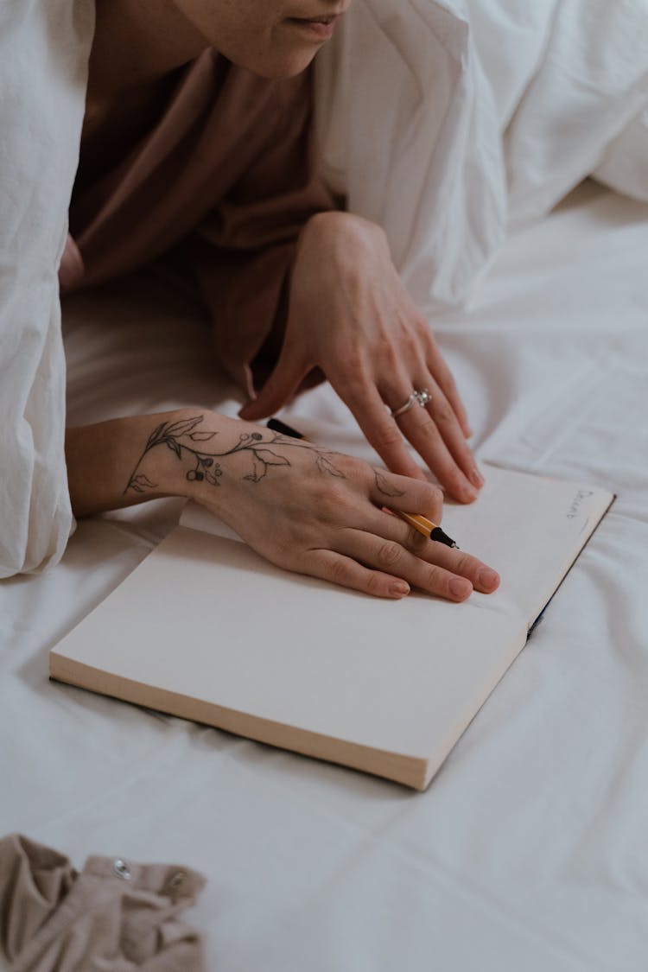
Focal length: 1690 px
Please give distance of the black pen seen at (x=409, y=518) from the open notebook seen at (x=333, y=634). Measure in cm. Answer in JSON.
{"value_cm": 9.0}
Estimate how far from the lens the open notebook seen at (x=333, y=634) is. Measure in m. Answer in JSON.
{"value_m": 0.821}
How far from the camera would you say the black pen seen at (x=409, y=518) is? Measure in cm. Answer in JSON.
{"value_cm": 88.1}
